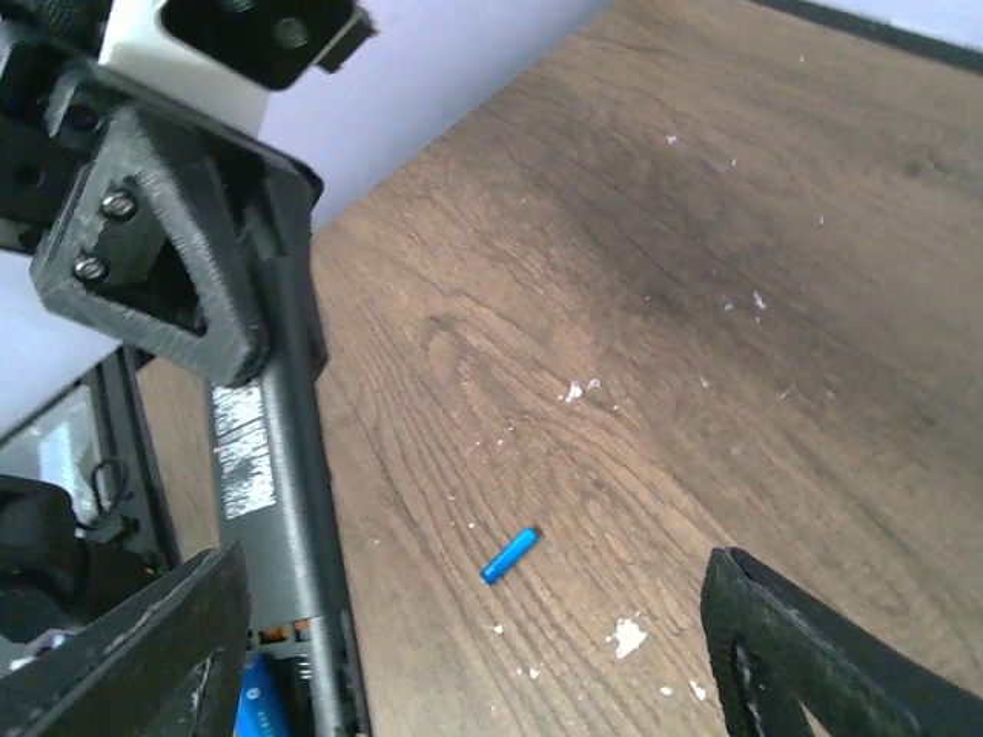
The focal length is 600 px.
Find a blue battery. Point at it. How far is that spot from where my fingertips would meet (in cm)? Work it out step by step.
Where the fingertips would meet: at (498, 584), depth: about 9.5 cm
Blue battery: at (527, 538), depth: about 37.8 cm
Ahead = object depth - fingertip depth = 37.8 - 9.5 = 28.3 cm
Right of the fingertips: about 2.3 cm
Down from the fingertips: about 7.3 cm
Distance = sqrt(ahead^2 + right^2 + down^2) = sqrt(28.3^2 + 2.3^2 + 7.3^2) = 29.3 cm
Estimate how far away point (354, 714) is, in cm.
12.9
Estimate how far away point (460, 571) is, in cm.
39.2
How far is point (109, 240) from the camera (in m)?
0.163
